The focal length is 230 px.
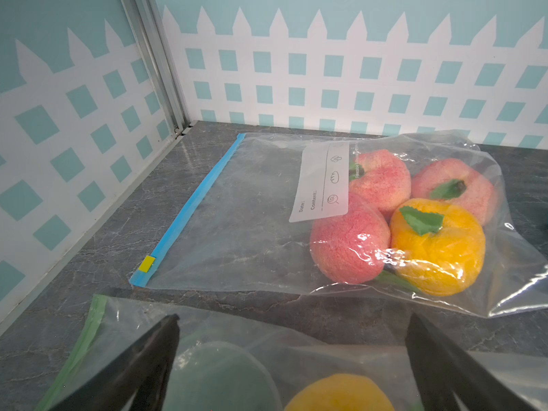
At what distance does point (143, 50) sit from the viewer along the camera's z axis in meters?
0.384

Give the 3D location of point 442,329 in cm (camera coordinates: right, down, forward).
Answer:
(13.6, 9.4, 17.8)

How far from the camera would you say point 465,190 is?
0.635ft

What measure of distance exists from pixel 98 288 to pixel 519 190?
49.2 cm

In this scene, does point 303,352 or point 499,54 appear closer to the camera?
point 303,352

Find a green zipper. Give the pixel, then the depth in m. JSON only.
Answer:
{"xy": [81, 348], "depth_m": 0.190}

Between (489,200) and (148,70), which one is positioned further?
(148,70)

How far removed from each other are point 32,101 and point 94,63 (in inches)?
3.72

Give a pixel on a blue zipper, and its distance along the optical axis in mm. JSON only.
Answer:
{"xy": [188, 210], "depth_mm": 276}

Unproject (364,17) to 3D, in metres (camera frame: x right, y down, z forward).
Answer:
(0.131, -0.255, 0.316)

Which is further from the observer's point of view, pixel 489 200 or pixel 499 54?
pixel 499 54

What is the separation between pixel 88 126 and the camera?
322mm

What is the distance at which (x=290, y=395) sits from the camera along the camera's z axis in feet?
0.523

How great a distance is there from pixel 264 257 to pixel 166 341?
14.2 centimetres

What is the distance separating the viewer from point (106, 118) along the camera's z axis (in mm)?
346

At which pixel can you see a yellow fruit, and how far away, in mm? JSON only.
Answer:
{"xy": [337, 394], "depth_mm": 121}

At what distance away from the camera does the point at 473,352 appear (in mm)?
166

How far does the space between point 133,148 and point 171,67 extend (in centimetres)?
14.8

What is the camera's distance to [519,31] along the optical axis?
28.9 centimetres

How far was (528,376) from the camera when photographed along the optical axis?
0.504ft

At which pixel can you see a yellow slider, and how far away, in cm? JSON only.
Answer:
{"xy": [147, 264], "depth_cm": 22.9}
